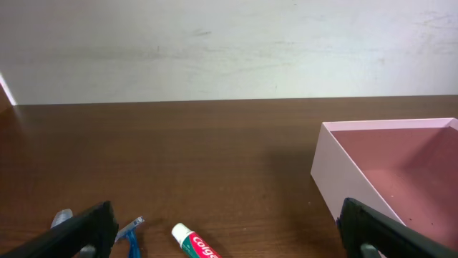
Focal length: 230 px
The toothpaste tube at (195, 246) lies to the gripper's left.
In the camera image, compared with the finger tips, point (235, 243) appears lower.
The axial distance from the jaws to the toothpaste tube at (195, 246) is 0.091 m.
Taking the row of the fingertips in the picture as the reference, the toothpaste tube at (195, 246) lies below it.
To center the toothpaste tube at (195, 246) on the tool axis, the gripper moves 0.035 m to the left and 0.143 m down.
